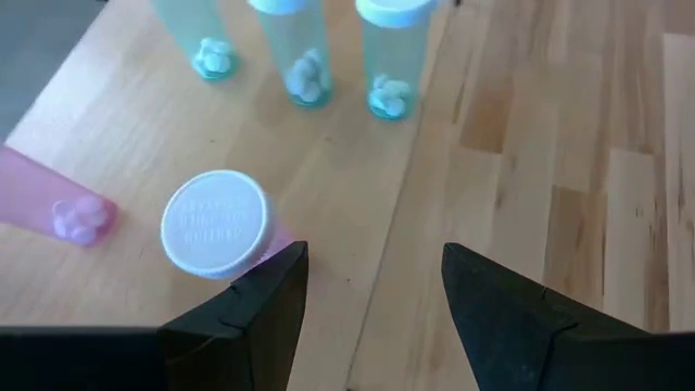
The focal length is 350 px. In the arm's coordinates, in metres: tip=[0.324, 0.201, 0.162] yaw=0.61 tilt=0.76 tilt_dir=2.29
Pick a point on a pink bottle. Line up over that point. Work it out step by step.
Pink bottle: at (49, 206)
Spot straight below the gripper: (383, 276)
Offset right in the picture ≈ -0.119 m
Offset up in the picture ≈ 0.021 m
Picture right, in the arm's axes = (cos(yaw), sin(yaw)) = (cos(0.61), sin(0.61)) = (0.820, 0.573)
Picture up, in the arm's axes = (-sin(yaw), cos(yaw)) = (-0.573, 0.820)
Move = offset right × picture right + offset up × picture up = -0.119 × (0.820, 0.573) + 0.021 × (-0.573, 0.820) = (-0.110, -0.051) m
Target = tip + move = (0.324, 0.201) + (-0.110, -0.051) = (0.214, 0.150) m
Distance to move = √((-0.110)² + (-0.051)²) = 0.121 m
Lined up before moving (within 0.02 m)? 0.121 ≥ 0.02, so no
